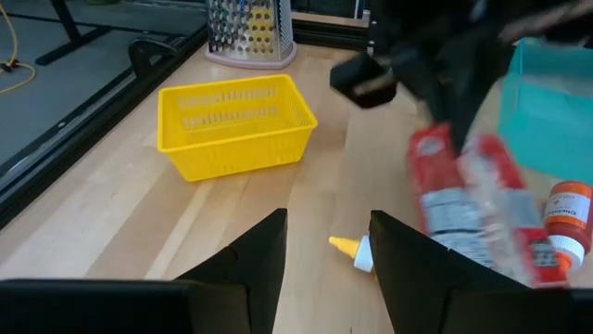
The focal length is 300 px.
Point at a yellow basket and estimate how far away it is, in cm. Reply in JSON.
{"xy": [237, 124], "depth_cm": 38.1}
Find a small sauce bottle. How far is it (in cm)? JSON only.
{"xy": [567, 212], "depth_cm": 26.5}
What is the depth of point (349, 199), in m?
0.309
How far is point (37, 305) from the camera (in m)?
0.036
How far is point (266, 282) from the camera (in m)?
0.072
